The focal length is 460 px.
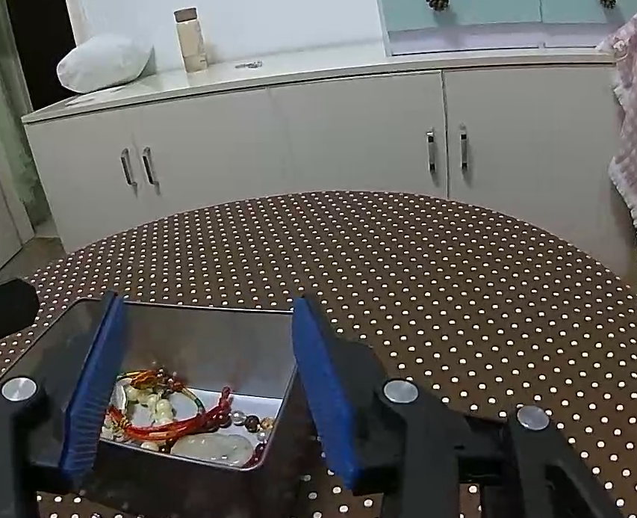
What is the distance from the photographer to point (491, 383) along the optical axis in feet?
0.819

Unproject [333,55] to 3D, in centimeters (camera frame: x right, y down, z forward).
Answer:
(5.3, -50.3, 108.7)

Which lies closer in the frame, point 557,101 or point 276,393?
point 276,393

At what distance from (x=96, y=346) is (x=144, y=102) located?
41.86 inches

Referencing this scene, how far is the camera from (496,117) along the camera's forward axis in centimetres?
87.7

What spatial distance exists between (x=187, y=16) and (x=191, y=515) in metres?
1.353

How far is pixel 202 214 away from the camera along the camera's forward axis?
0.499 metres

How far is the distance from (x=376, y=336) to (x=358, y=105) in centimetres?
72.1

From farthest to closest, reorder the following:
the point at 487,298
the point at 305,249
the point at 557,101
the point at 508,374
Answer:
the point at 557,101, the point at 305,249, the point at 487,298, the point at 508,374

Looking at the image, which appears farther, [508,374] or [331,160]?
[331,160]

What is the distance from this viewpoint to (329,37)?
4.211 feet

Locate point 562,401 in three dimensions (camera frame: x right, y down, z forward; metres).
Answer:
(0.141, 0.082, 0.226)

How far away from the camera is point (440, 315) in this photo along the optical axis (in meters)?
0.309

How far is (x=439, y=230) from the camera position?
0.405 m

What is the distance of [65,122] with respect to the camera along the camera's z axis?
42.32 inches

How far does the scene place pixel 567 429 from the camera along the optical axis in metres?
0.209

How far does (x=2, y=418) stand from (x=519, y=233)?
394 mm

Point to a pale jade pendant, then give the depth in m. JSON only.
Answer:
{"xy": [210, 447], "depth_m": 0.223}
